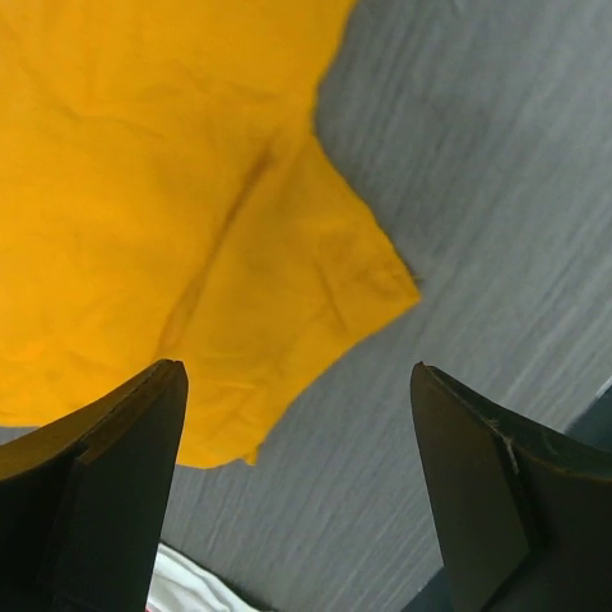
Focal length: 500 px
what sideways move puts the gripper in line with the cloth seen at x=124, y=200? Tell me briefly.
2.9 in to the left.

How far must you still advance to be level with the cloth seen at x=124, y=200? Tell me briefly.
About 3.5 in, forward only.

